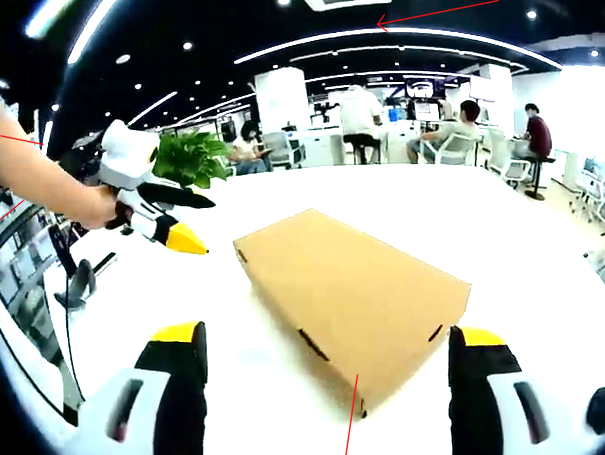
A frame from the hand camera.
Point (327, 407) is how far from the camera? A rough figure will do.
Roughly 18 cm.
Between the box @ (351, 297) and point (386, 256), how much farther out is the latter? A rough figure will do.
Roughly 4 cm.
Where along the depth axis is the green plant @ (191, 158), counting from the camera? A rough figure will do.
Roughly 62 cm.
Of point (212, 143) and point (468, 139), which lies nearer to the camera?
Point (212, 143).
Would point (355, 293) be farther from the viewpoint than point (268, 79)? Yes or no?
No.
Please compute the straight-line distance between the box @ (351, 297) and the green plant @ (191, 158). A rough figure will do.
Roughly 65 cm.
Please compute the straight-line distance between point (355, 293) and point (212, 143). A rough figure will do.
Roughly 68 cm.
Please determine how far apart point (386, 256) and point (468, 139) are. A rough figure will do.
Roughly 231 cm.
